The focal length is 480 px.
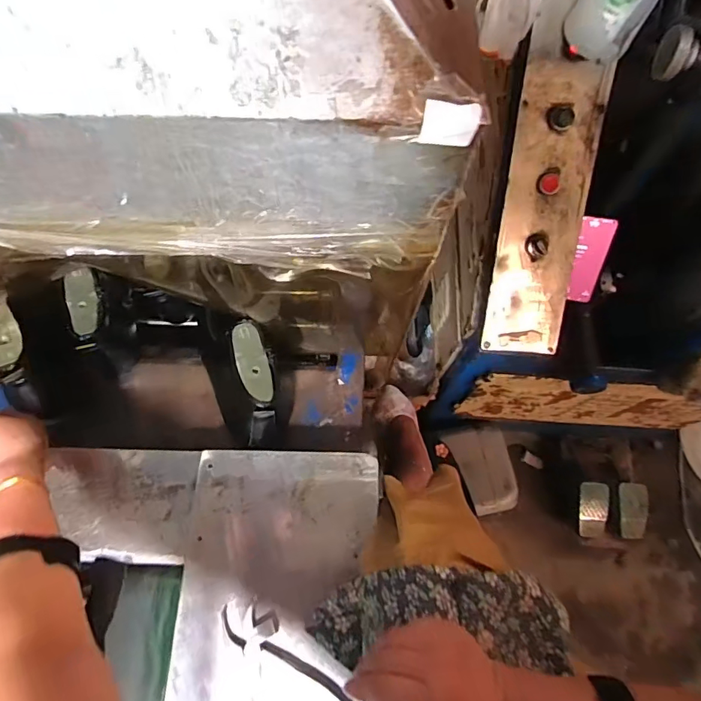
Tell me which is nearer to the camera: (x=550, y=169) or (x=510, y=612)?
(x=510, y=612)

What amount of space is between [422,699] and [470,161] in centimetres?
81.4

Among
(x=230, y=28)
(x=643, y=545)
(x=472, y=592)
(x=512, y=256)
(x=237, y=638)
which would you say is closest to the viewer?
(x=230, y=28)

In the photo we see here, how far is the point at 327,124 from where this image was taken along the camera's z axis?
256mm

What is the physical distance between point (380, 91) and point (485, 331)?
23.60 inches

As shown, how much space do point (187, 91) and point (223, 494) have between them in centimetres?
46.1

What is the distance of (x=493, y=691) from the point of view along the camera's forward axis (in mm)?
400

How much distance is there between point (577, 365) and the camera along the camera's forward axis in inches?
33.19

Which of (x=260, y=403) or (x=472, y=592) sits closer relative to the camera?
(x=472, y=592)

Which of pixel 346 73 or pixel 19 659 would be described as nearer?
pixel 346 73

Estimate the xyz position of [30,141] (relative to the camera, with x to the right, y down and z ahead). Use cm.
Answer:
(-18.3, -12.0, 27.2)

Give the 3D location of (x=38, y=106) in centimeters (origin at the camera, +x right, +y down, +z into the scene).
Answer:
(-16.1, -12.5, 24.4)

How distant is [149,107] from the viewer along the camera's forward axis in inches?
9.76

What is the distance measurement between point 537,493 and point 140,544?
114.1 cm

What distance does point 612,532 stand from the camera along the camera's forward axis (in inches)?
50.53

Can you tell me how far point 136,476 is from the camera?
588 mm

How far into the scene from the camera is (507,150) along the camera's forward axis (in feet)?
2.341

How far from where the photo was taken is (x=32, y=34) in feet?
0.736

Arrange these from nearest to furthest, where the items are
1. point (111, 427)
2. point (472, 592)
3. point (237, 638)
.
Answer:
1. point (472, 592)
2. point (237, 638)
3. point (111, 427)

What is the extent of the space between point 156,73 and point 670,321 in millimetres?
899

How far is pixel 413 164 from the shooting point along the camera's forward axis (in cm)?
28.7

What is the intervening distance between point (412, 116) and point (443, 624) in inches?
15.99

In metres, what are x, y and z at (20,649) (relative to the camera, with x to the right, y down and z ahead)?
(-0.210, 0.190, 0.302)
